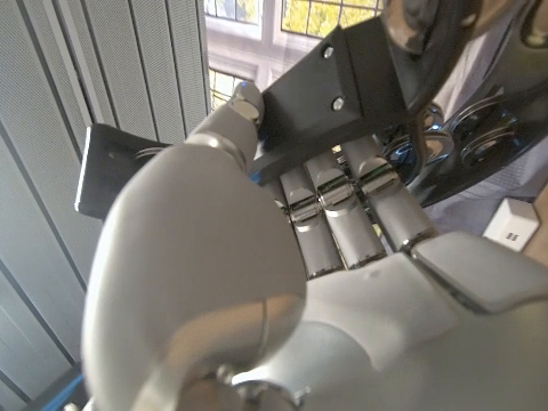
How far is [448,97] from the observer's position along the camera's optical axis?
18.08 inches

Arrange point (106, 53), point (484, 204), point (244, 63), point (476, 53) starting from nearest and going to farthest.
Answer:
point (476, 53), point (484, 204), point (244, 63), point (106, 53)

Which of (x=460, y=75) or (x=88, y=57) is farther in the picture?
(x=88, y=57)

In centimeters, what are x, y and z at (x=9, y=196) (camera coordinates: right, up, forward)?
(-111.8, 3.1, 115.1)

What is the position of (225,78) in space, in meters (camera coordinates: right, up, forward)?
(-0.131, 0.320, 0.715)

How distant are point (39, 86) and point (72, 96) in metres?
0.11

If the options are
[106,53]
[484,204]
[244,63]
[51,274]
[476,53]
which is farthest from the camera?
[51,274]

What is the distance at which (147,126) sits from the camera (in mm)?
1496

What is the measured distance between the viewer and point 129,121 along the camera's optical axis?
4.638ft

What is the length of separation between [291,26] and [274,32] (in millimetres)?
48

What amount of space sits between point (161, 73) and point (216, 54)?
3.075 feet

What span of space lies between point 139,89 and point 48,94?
379mm

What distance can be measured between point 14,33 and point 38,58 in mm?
85

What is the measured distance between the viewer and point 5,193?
1.14 m

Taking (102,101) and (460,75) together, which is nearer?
(460,75)

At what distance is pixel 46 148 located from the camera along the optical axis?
1.18 meters

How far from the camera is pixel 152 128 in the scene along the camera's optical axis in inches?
59.84

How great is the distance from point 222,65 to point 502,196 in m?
0.72

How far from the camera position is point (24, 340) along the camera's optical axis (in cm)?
143.0

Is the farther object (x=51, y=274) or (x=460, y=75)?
(x=51, y=274)

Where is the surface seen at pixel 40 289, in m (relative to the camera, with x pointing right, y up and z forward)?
(-1.200, -0.401, 1.378)

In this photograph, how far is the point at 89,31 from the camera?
45.74 inches

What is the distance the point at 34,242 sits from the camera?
4.184ft
